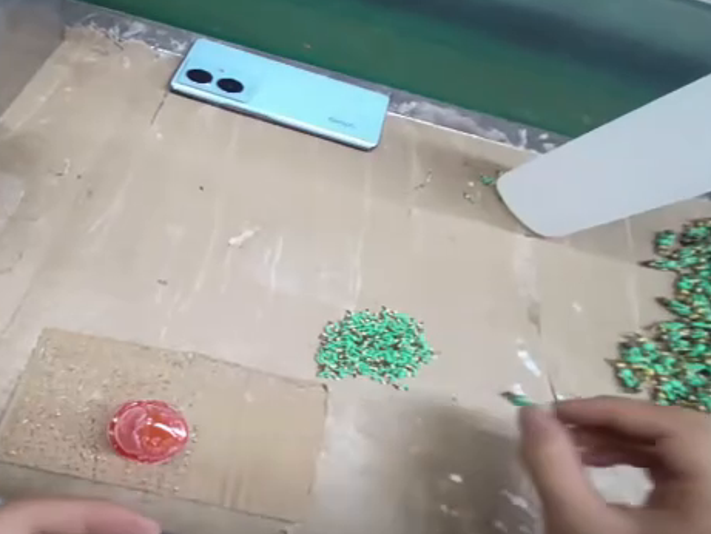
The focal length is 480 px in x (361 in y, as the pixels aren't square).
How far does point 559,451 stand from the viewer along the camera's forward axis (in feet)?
0.871

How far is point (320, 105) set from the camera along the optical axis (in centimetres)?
39.0

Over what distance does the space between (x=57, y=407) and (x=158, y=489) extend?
0.070m

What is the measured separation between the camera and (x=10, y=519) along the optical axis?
0.125 meters

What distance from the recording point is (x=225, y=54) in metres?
0.371

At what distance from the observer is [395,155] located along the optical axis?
0.415m

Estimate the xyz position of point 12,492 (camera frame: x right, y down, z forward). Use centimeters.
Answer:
(-14.6, 13.8, 17.7)

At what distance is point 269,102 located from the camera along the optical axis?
36.6cm

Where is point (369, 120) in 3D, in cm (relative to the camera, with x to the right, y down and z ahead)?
(0.7, -14.5, 40.5)

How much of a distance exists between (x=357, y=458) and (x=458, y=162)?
299 mm

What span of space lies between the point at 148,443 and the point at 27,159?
9.03 inches

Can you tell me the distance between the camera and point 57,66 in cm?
29.4

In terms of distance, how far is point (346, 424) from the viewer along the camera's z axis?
28.4 cm

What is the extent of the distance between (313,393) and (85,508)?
0.156m

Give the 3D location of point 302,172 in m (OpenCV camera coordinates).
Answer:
(-0.036, -0.088, 0.360)

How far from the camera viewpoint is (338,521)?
0.841ft

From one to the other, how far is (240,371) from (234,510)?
0.087 meters
